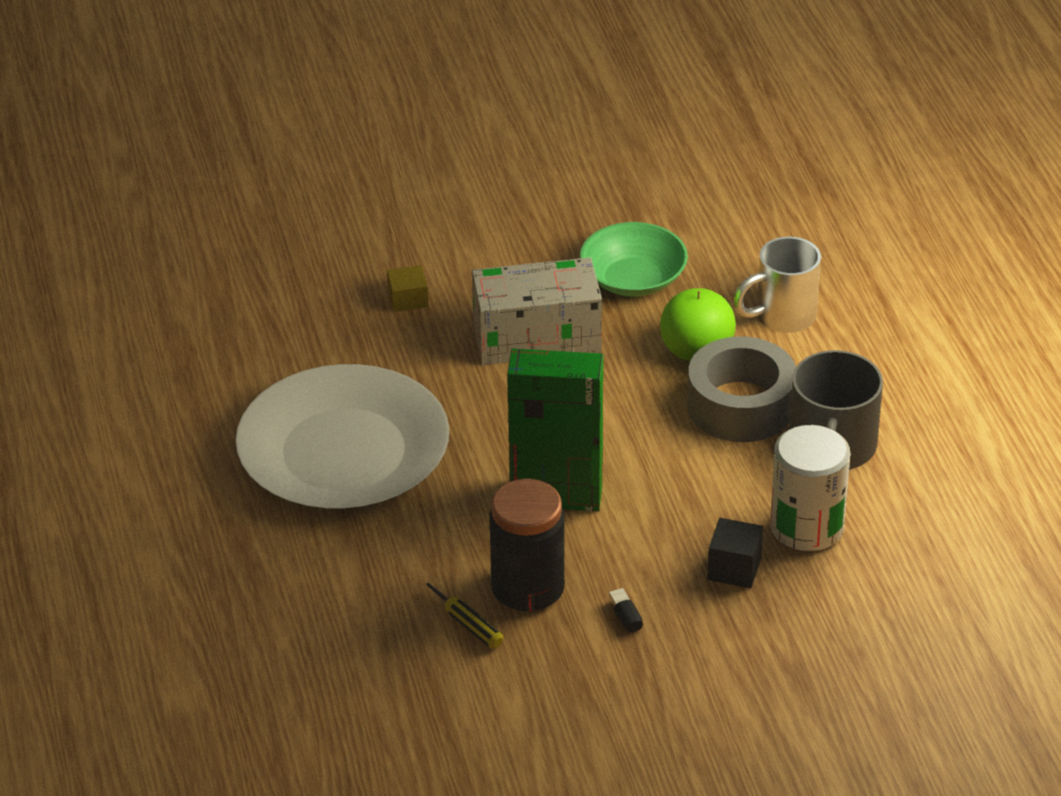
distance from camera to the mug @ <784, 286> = 316 cm.
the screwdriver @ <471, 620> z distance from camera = 286 cm.
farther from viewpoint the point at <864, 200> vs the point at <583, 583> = The point at <864, 200>.
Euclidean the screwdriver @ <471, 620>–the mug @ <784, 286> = 55 cm.
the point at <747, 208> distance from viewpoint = 336 cm.
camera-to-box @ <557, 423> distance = 292 cm.
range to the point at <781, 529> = 294 cm.
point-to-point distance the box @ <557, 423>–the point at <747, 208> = 55 cm.
